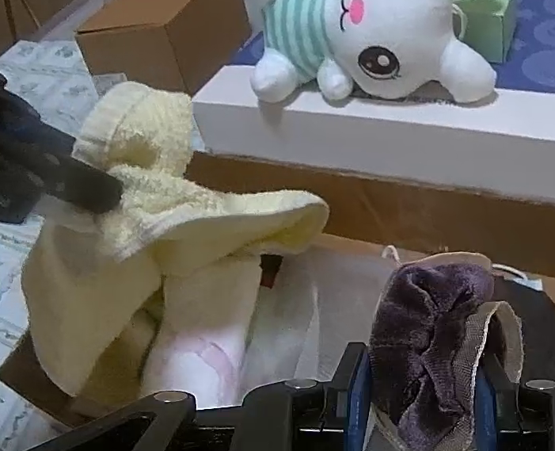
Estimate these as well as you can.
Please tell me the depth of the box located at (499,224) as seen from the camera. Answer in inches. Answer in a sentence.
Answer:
The distance between the lens and the box located at (499,224) is 13.2 inches.
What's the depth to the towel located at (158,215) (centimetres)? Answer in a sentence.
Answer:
Looking through the camera, the towel located at (158,215) is about 26.5 centimetres away.
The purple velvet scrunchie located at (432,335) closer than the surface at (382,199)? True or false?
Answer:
true
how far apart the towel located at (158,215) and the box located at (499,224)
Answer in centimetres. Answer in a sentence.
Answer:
The real-world distance between the towel located at (158,215) and the box located at (499,224) is approximately 19.8 centimetres.
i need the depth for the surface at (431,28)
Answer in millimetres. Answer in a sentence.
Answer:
The camera sees the surface at (431,28) at a depth of 380 millimetres.
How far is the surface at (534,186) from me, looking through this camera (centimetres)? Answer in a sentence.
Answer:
In this image, the depth of the surface at (534,186) is roughly 38.4 centimetres.
